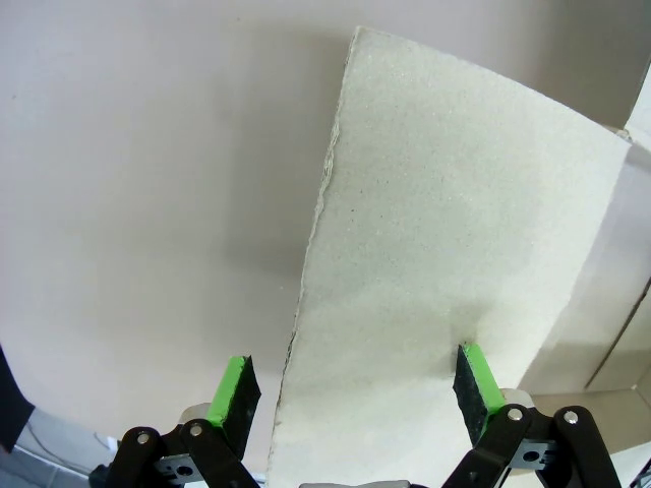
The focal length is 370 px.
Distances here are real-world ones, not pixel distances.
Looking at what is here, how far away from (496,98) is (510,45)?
0.135 metres

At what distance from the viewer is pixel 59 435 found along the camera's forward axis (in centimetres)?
178.5

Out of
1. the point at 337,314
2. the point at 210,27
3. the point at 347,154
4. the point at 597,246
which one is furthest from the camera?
the point at 597,246

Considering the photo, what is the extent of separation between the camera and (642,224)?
0.241 meters

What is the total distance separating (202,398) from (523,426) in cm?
29.6

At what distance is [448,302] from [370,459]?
101 millimetres

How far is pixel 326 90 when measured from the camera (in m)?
0.201

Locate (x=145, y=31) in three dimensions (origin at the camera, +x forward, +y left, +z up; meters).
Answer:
(0.178, 0.109, 0.133)

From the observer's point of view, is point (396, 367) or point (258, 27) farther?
point (258, 27)

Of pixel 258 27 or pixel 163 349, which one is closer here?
pixel 258 27

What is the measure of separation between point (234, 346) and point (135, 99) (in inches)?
7.77

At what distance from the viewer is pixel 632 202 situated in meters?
0.232

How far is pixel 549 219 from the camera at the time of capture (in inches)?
4.61

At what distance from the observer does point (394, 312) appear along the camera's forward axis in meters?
0.129

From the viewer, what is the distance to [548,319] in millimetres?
138

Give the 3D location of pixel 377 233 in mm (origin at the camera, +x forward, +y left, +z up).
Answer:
(116, -16, 5)

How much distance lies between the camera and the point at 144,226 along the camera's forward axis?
23.5 cm

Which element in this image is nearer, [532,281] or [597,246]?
[532,281]

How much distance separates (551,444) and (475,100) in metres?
0.106

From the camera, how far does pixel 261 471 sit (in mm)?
372

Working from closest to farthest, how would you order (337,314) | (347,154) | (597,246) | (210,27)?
1. (347,154)
2. (337,314)
3. (210,27)
4. (597,246)

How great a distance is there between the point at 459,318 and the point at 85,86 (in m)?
0.254

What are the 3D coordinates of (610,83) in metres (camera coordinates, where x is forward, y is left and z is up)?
(0.192, -0.208, 0.121)
